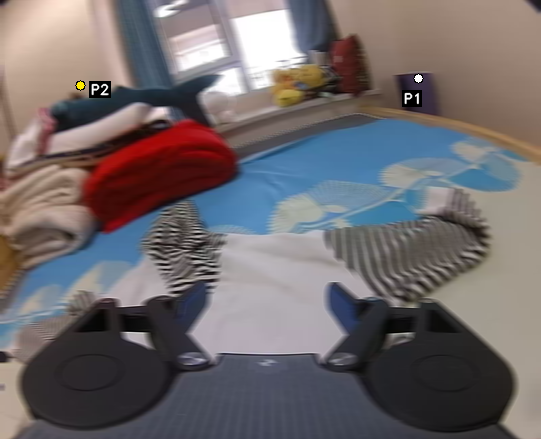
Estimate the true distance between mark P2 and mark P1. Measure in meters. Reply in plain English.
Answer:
Around 1.893 meters.
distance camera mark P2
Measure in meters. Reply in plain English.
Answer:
About 1.007 meters from the camera.
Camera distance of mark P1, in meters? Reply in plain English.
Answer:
The depth is 1.026 meters.
